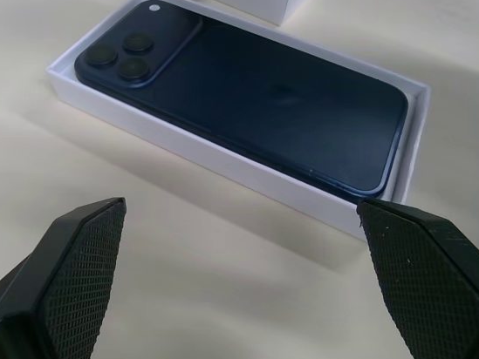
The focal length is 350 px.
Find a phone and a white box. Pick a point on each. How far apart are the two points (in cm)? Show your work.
Phone: at (320, 122), depth ≈ 15.4 cm
White box: at (277, 186), depth ≈ 13.9 cm
Offset across the image ≈ 3.6 cm
Depth offset = 15.4 - 13.9 = 1.5 cm
Distance = sqrt(offset across the image^2 + depth offset^2) = sqrt(3.6^2 + 1.5^2) = 3.9 cm
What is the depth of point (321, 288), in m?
0.13
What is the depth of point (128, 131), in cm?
15.7
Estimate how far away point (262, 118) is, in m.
0.15
